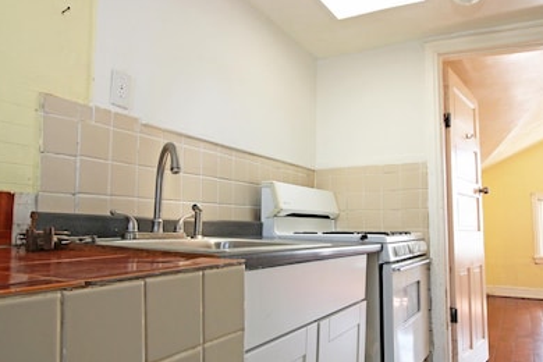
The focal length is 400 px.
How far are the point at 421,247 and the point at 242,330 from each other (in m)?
1.73

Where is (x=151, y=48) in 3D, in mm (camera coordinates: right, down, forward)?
(-455, -500, 1538)

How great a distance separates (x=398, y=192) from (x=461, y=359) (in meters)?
1.06

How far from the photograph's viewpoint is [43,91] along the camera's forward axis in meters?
1.19

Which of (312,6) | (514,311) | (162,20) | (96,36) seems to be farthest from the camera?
(514,311)

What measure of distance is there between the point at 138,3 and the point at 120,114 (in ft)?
1.44

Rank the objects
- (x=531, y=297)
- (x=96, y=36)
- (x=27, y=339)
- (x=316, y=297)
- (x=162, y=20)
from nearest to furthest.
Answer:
(x=27, y=339) < (x=316, y=297) < (x=96, y=36) < (x=162, y=20) < (x=531, y=297)

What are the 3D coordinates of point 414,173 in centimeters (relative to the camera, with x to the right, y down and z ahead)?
(86, -4, 243)

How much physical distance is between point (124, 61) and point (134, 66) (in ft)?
0.14

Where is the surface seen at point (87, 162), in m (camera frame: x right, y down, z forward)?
(-0.59, -0.06, 1.28)

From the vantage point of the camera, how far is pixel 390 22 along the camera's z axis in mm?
2323

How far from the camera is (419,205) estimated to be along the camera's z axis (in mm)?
2390

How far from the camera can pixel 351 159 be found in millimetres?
2651

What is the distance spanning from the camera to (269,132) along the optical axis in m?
2.24

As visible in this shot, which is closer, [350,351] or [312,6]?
[350,351]

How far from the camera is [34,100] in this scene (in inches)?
46.0

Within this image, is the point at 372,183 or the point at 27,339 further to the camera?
the point at 372,183

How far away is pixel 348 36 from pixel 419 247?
1.33 meters

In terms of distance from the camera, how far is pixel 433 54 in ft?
8.09

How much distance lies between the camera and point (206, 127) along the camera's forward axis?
178cm

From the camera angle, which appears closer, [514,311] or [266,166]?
[266,166]

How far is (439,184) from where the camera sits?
2353 mm

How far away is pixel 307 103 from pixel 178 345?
2.30m
